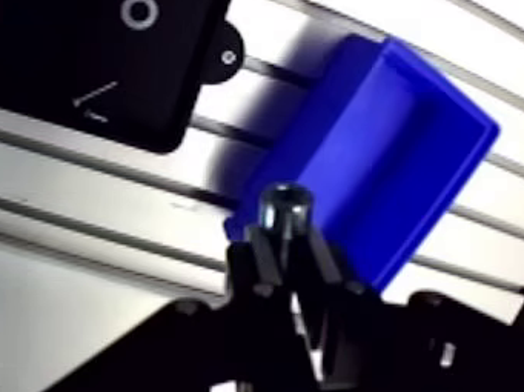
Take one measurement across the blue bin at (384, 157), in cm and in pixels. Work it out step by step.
True size: about 12.1 cm
Edges: (288, 121), (437, 222)
Apparent size = sqrt((437 - 288)^2 + (222 - 121)^2) = 180 px
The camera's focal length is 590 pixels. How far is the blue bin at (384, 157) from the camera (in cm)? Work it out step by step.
Depth = focal length * true size / apparent size = 590 * 12.1 / 180 = 39.7 cm
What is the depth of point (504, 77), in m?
0.40
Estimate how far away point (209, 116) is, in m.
0.40
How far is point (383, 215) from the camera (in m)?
0.40
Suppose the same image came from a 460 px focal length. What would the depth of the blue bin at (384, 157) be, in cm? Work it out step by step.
Depth = focal length * true size / apparent size = 460 * 12.1 / 180 = 30.9 cm
